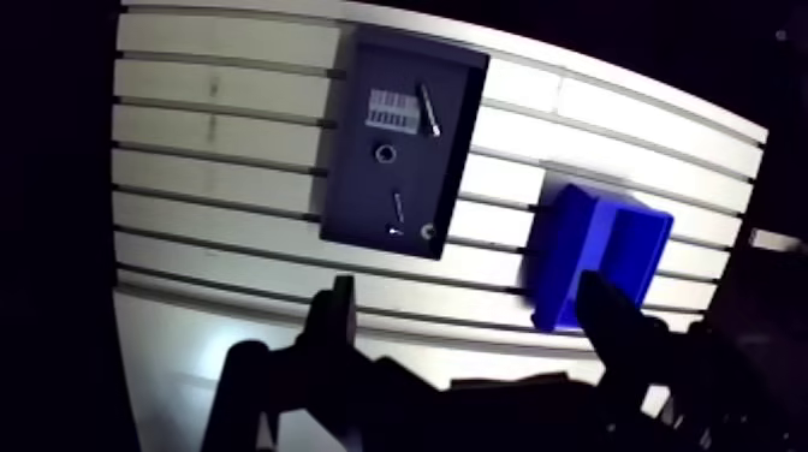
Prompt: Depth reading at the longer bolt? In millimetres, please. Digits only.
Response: 424

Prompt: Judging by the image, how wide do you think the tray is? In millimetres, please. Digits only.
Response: 126

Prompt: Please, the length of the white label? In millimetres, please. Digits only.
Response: 52

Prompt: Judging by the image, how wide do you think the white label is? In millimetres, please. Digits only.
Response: 36

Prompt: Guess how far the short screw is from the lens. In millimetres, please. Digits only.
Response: 465

